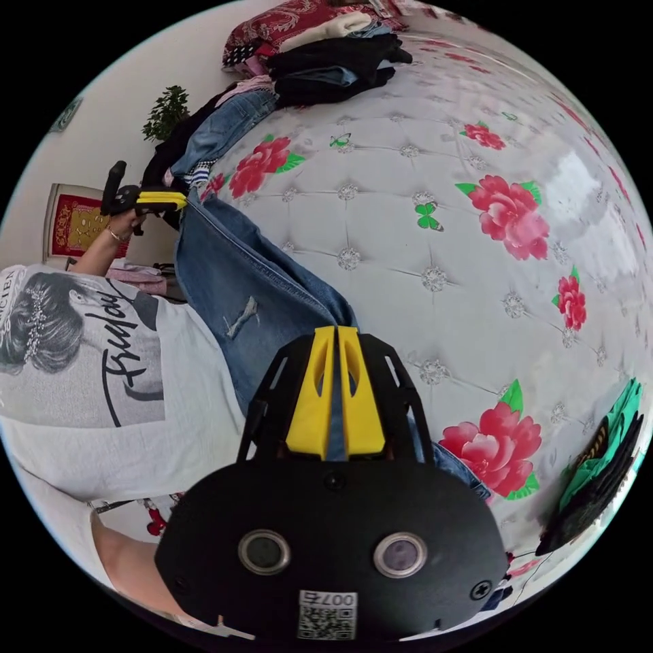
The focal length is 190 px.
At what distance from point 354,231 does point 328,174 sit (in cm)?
14.3

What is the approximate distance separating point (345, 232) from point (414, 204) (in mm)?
116

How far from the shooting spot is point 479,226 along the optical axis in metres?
0.195

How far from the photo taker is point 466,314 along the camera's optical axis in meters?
0.213

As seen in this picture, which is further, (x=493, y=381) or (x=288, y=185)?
(x=288, y=185)

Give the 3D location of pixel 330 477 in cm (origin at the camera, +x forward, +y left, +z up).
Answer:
(4.6, -0.1, -4.1)

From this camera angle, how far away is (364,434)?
0.203 feet

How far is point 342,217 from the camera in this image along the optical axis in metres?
0.273

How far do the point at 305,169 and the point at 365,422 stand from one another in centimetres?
43.3

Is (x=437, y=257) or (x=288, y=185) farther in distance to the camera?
(x=288, y=185)

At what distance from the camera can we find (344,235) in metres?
0.273

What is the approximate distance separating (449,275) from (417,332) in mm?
90

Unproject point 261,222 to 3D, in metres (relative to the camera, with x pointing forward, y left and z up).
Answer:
(0.338, 0.134, 0.227)

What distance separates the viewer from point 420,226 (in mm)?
229

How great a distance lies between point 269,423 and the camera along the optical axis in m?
0.066

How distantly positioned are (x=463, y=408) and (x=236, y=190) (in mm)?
659

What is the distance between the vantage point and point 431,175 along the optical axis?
214 mm

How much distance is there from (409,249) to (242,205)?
38.4 centimetres

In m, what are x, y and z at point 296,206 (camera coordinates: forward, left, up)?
(0.305, 0.058, 0.236)

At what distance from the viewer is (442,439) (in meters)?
0.224
